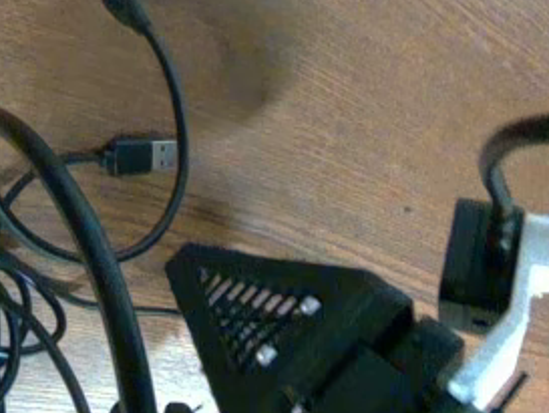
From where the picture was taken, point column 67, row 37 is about 9 in away.
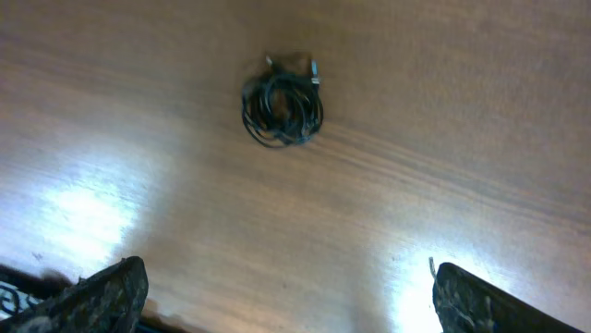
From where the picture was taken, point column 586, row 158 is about 12 in away.
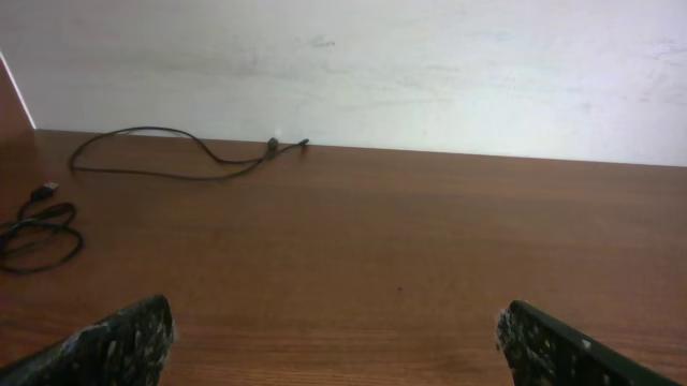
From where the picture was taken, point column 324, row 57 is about 22 in away.
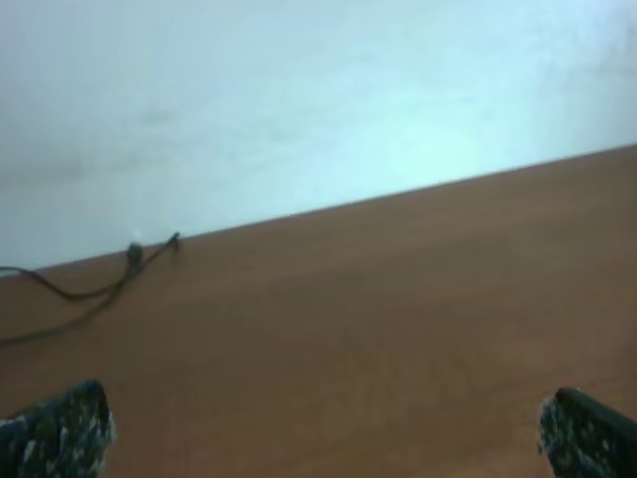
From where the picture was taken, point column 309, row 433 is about 14 in away.
